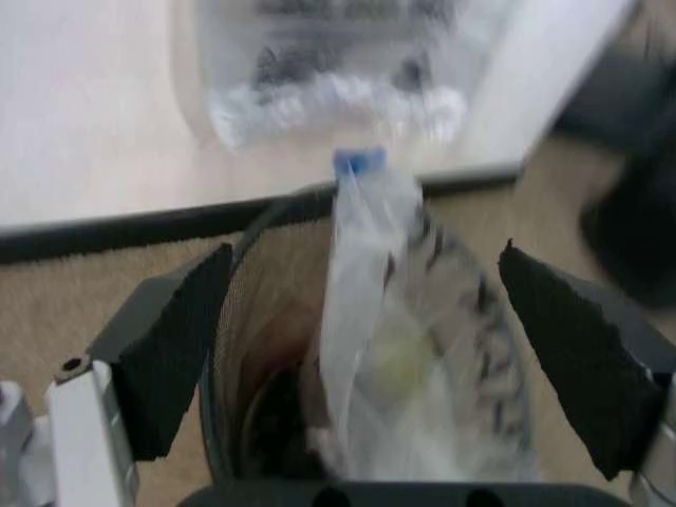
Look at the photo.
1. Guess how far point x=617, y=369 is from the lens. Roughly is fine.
8 cm
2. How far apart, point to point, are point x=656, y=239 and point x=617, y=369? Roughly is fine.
80 cm
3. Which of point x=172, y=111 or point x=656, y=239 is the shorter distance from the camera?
point x=172, y=111
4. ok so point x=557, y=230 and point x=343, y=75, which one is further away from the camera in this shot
point x=557, y=230
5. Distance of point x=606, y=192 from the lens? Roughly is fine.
73 cm
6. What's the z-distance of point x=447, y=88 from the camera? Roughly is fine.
42 cm
